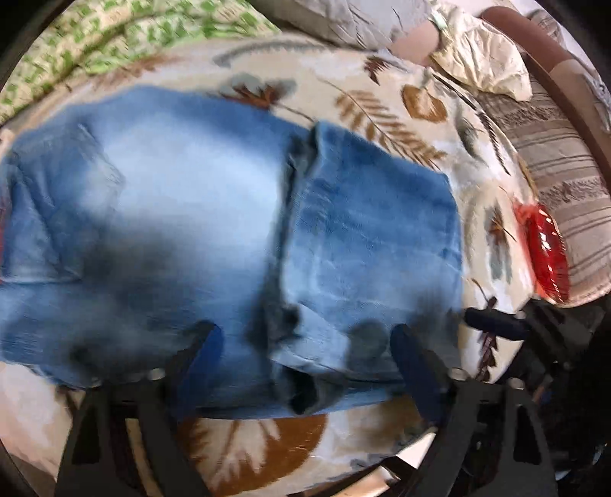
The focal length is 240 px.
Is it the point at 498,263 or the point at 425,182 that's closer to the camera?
The point at 425,182
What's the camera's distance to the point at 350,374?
10.6 cm
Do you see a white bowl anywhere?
No
